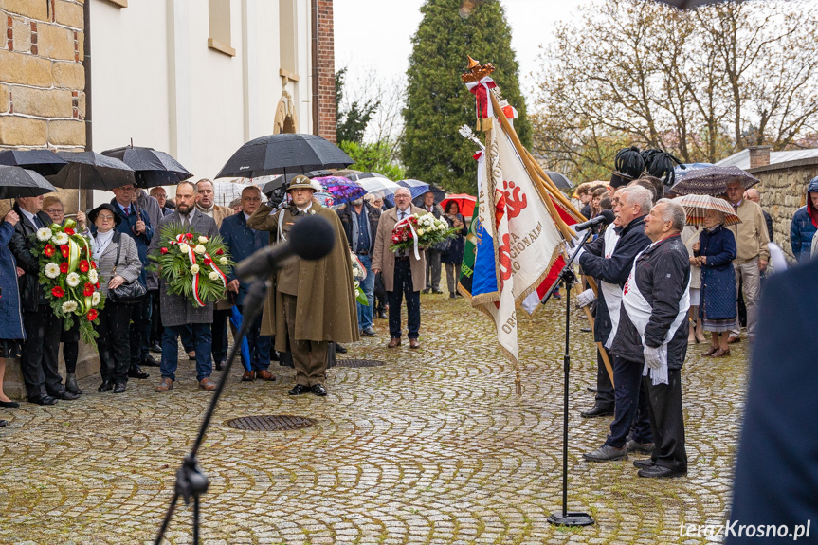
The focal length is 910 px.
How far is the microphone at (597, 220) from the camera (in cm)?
614.1
